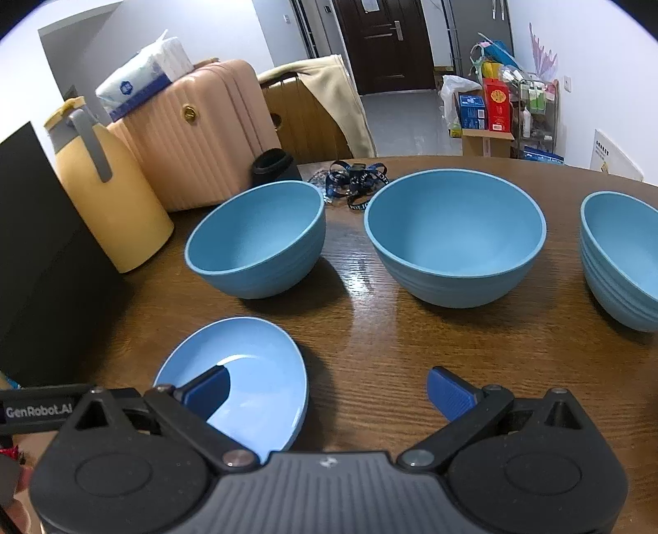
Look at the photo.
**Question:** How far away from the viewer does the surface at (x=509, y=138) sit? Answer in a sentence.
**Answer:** The surface at (x=509, y=138) is at a depth of 1.25 m.

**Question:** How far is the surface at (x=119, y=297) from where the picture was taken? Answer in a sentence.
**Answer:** From the viewpoint of this photo, the surface at (x=119, y=297) is 0.40 m away.

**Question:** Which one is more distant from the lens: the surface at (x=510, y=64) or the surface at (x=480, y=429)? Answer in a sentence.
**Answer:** Ranking the surface at (x=510, y=64) and the surface at (x=480, y=429) by depth, the farther comes out as the surface at (x=510, y=64).

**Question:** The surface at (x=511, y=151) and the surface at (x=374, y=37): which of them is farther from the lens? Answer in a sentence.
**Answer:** Of the two, the surface at (x=511, y=151) and the surface at (x=374, y=37), the farther is the surface at (x=374, y=37).

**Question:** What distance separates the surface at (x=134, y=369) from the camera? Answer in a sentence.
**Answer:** As far as I can tell, the surface at (x=134, y=369) is 0.29 m from the camera.

